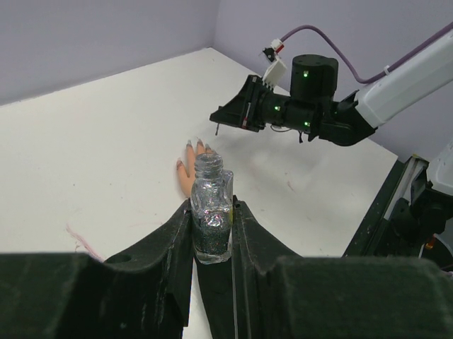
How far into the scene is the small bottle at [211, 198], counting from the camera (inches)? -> 4.9 inches.
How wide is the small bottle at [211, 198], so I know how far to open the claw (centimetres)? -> 1.8 centimetres.
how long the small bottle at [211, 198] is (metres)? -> 0.052 metres.
